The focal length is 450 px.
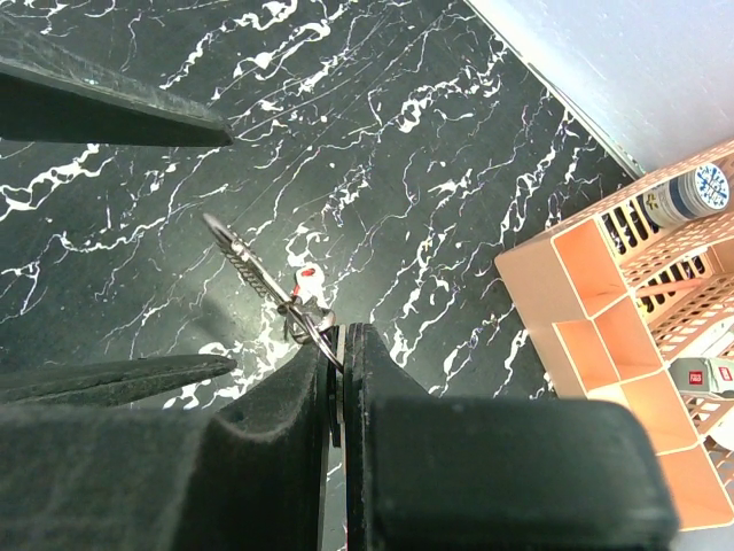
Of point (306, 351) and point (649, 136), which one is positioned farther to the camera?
point (649, 136)

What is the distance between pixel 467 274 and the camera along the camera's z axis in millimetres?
475

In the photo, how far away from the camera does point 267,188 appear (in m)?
0.416

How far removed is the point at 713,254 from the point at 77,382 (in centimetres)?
72.1

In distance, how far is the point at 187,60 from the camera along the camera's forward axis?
409 millimetres

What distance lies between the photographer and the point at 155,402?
14.01 inches

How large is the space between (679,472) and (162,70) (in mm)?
638

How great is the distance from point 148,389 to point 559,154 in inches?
21.80

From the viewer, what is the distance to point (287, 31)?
44.9cm

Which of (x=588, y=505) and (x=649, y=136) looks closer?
(x=588, y=505)

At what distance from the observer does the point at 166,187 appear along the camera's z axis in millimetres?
385

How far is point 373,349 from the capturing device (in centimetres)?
11.5

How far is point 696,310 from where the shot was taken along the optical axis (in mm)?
521

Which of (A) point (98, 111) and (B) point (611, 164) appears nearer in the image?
(A) point (98, 111)

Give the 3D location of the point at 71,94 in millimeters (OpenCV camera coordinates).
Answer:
(-71, -44, 107)

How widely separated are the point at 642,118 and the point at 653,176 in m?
0.081

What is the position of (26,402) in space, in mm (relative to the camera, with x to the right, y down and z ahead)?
(-73, 26, 96)

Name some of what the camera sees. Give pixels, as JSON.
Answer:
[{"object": "ring", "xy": [313, 320]}]
